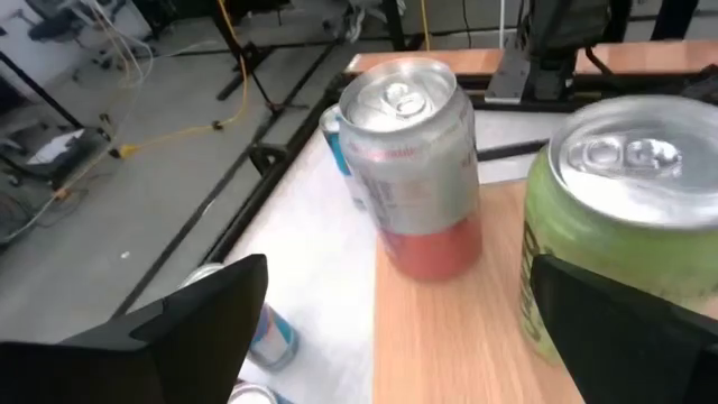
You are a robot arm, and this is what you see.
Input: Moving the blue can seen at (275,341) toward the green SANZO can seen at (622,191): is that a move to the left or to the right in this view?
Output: right
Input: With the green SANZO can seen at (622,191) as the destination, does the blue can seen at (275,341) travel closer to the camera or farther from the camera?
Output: closer
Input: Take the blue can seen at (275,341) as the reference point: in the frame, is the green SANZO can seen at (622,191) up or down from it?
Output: up
